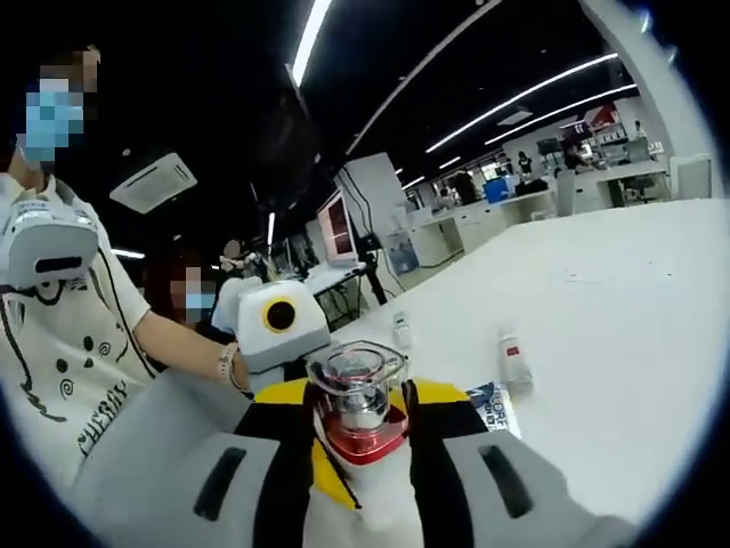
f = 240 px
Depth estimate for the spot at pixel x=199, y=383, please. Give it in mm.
About 315 mm.
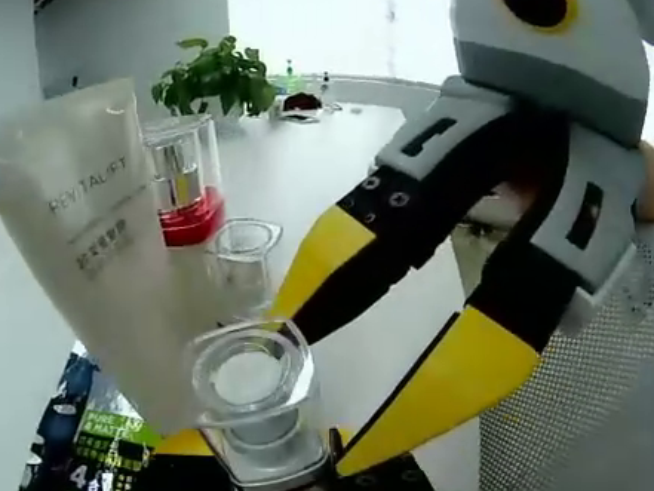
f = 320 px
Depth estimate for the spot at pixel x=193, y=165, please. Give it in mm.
About 118 mm.
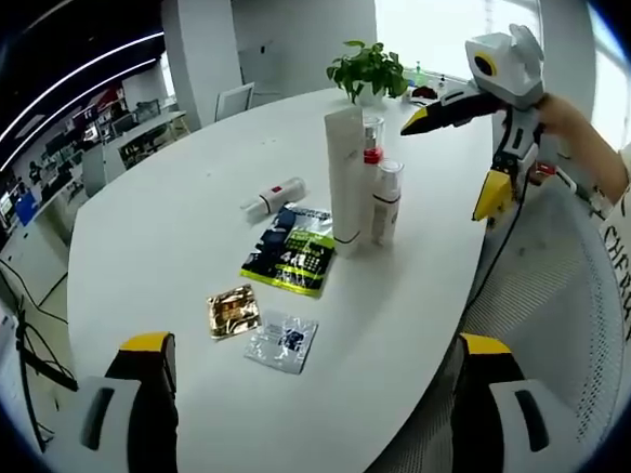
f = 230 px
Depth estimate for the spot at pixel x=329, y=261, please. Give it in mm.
About 303 mm.
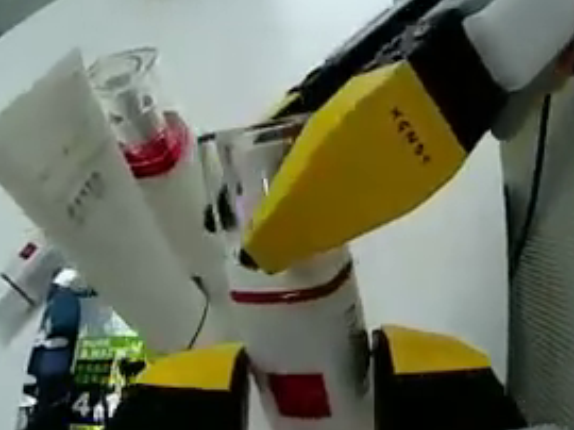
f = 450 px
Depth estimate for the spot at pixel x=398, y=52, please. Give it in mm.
About 91 mm.
